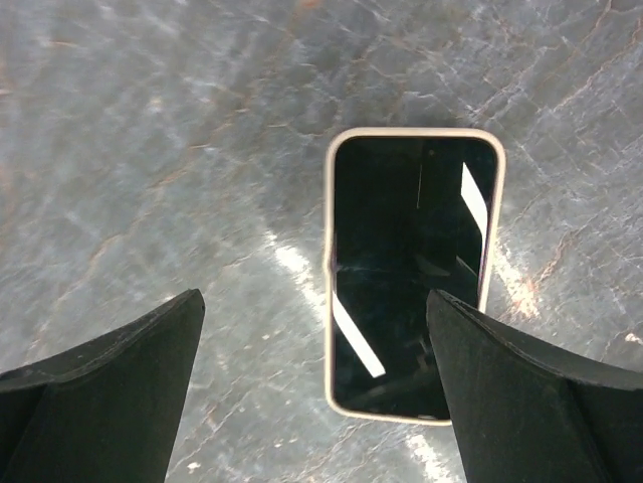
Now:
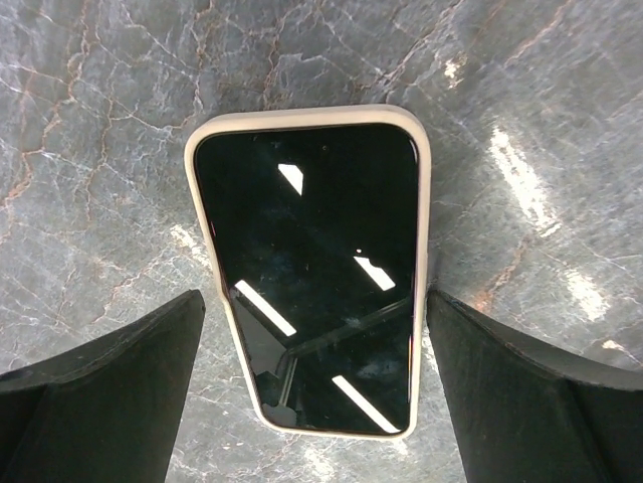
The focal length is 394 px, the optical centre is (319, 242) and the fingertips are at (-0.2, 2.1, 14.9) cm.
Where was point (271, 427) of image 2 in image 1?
[336, 410]
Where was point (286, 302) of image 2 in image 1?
[377, 278]
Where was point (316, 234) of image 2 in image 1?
[414, 220]
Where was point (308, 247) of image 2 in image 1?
[406, 229]
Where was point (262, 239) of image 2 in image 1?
[372, 221]
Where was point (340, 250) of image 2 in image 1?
[429, 234]
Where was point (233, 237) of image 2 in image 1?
[349, 218]
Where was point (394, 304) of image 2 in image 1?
[465, 283]
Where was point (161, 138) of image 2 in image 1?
[303, 142]
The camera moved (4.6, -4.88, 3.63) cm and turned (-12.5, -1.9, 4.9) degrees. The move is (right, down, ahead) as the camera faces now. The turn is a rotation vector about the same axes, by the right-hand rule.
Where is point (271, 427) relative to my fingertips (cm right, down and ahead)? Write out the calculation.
Same point in image 1: (336, 410)
Lens distortion: small
With the camera's turn undone = (336, 410) rotated by (12.5, 1.9, -4.9) degrees = (358, 314)
Shift in y = 314 - 427 = -113 px
Pixels from centre = 314 - 242 = 72 px
Depth = (focal length × move down - pixels from centre × move ahead) / shift = (394 × (-4.88) - 72 × 3.63) / (-113) = (-1922.72 - 261.36) / (-113) = -2184.08 / (-113) = 19.3 cm
Right of the camera = (x - centre x) × depth / focal length = (271 - 319) × 19.3 / 394 = -2.4 cm
Down from the camera = (y - centre y) × depth / focal length = (427 - 242) × 19.3 / 394 = 9.1 cm
From the fingertips = (right, down, depth) - fingertips = (-2.4, 9.1, 19.3) - (-0.2, 2.1, 14.9) = (-2.2, 7.0, 4.4) cm
Between the fingers? no
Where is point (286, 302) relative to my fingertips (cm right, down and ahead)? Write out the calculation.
Same point in image 1: (377, 278)
Lens distortion: small
With the camera's turn undone = (377, 278) rotated by (12.5, 1.9, -4.9) degrees = (390, 186)
Shift in y = 186 - 302 = -116 px
Pixels from centre = 186 - 242 = -56 px
Depth = (focal length × move down - pixels from centre × move ahead) / shift = (394 × (-4.88) - (-56) × 3.63) / (-116) = (-1922.72 - (-203.28)) / (-116) = -1719.44 / (-116) = 14.8 cm
Right of the camera = (x - centre x) × depth / focal length = (286 - 319) × 14.8 / 394 = -1.2 cm
Down from the camera = (y - centre y) × depth / focal length = (302 - 242) × 14.8 / 394 = 2.3 cm
From the fingertips = (right, down, depth) - fingertips = (-1.2, 2.3, 14.8) - (-0.2, 2.1, 14.9) = (-1.0, 0.2, -0.1) cm
Between the fingers? yes
